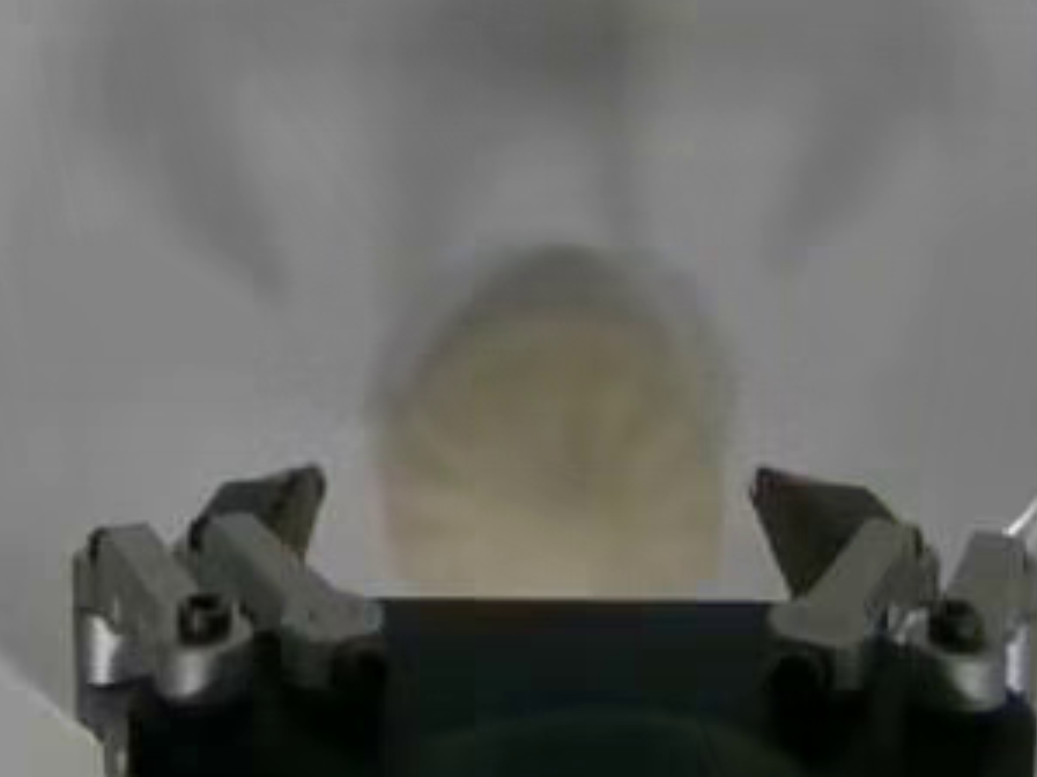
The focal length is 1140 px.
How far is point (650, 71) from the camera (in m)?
0.286
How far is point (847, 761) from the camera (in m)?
0.136
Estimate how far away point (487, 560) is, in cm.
28.3
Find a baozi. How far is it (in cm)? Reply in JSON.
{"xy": [563, 414], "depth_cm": 28.5}
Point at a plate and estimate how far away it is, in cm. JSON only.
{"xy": [130, 32], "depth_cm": 26.7}
